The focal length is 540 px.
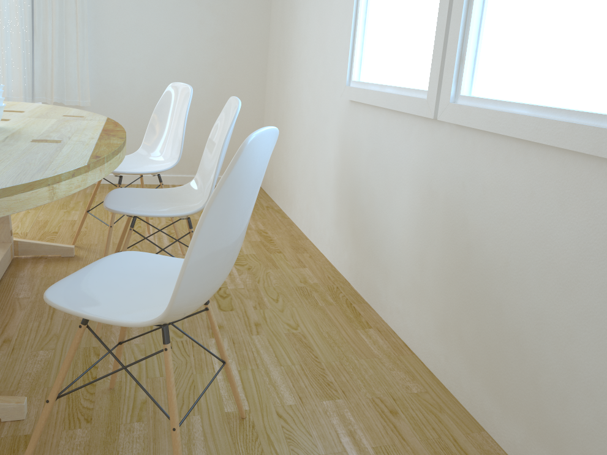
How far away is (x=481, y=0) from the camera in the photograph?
166cm

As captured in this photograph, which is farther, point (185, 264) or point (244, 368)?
point (244, 368)

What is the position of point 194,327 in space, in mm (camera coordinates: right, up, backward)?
(-432, -394, -2181)

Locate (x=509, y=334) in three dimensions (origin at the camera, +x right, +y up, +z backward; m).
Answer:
(0.60, -0.31, -1.58)

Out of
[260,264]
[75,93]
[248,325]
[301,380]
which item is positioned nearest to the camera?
[301,380]

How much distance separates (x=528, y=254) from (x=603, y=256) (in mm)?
250

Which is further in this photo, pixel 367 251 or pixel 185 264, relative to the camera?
pixel 367 251

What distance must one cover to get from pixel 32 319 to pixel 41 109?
1.08 m

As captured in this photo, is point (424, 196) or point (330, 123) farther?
point (330, 123)

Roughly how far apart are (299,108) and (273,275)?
1302 mm

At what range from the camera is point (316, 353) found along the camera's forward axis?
6.77 feet

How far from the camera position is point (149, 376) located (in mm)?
1834

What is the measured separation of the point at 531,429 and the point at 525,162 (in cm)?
73

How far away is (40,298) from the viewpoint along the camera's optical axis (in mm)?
2312

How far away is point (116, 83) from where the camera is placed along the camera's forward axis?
4.11 meters

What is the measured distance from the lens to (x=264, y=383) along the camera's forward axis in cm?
185

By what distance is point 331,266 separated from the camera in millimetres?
2950

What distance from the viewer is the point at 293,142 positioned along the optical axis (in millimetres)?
3685

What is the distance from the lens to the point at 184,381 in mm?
1827

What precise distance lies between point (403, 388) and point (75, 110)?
2.06 m

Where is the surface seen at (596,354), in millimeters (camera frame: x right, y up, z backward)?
(687, -297, -1290)

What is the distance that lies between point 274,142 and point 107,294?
560 mm

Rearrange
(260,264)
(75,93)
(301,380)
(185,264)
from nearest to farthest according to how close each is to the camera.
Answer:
(185,264) → (301,380) → (260,264) → (75,93)
